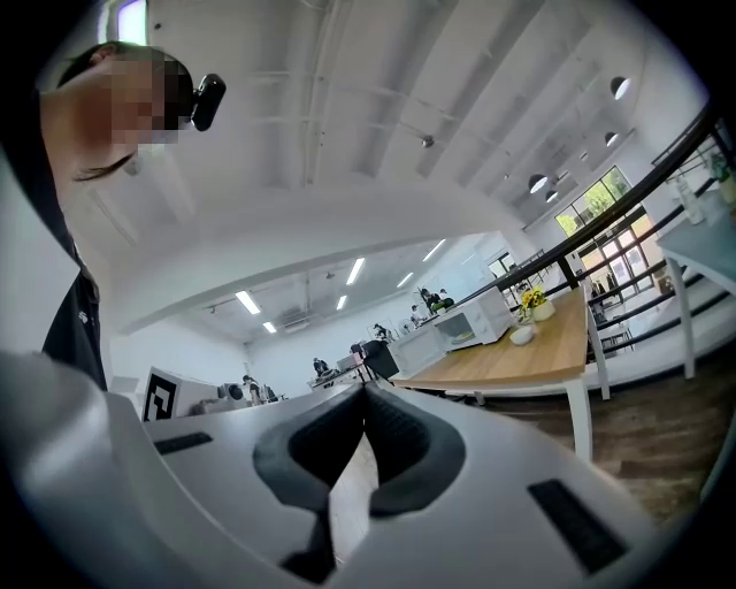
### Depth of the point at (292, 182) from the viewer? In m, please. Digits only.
2.032

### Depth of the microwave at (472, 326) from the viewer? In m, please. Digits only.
0.881

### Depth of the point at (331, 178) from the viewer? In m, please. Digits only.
2.380

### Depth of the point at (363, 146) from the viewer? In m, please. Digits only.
2.192

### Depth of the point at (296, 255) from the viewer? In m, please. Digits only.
1.759

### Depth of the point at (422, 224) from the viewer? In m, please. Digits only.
2.632

